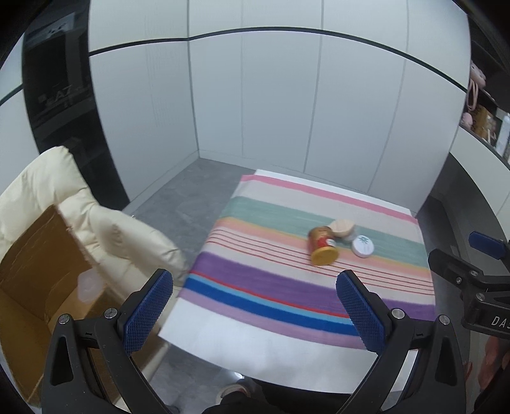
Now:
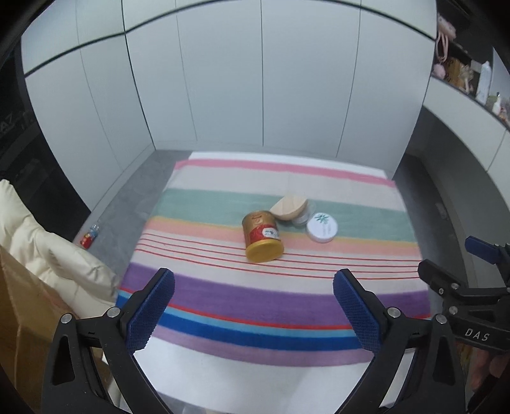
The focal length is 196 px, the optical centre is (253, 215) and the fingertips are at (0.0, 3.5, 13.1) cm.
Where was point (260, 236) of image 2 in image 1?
[325, 243]
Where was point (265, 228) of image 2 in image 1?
[328, 239]
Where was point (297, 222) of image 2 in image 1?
[345, 240]
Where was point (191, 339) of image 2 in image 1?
[259, 319]
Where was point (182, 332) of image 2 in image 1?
[253, 313]
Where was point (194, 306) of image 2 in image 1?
[266, 294]
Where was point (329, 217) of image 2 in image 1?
[368, 240]
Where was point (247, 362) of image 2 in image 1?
[305, 340]
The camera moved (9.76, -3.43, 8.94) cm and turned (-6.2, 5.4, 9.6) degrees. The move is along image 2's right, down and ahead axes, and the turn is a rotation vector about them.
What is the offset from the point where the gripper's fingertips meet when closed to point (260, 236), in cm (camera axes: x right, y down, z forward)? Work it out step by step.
Match in image 1: (325, 243)
Lens distortion: too large to triangulate
Depth ≈ 27.2 cm
Right of the camera = (x - centre x) · depth / focal length = (260 - 253) · 27.2 / 196 = 1.0 cm
Down from the camera = (y - centre y) · depth / focal length = (236 - 215) · 27.2 / 196 = 2.9 cm
From the fingertips = (right, down, depth) - fingertips = (1.0, 2.9, 27.2) - (0.0, 3.5, 13.1) = (1.0, -0.6, 14.1) cm
Between the fingers? no
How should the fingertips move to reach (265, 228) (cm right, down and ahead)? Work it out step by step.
Match in image 1: (328, 239)
Lens distortion: too large to triangulate
Depth ≈ 28.1 cm
Right of the camera = (x - centre x) · depth / focal length = (265 - 253) · 28.1 / 196 = 1.7 cm
Down from the camera = (y - centre y) · depth / focal length = (228 - 215) · 28.1 / 196 = 1.9 cm
From the fingertips = (right, down, depth) - fingertips = (1.7, 1.9, 28.1) - (0.0, 3.5, 13.1) = (1.7, -1.6, 15.0) cm
Between the fingers? no
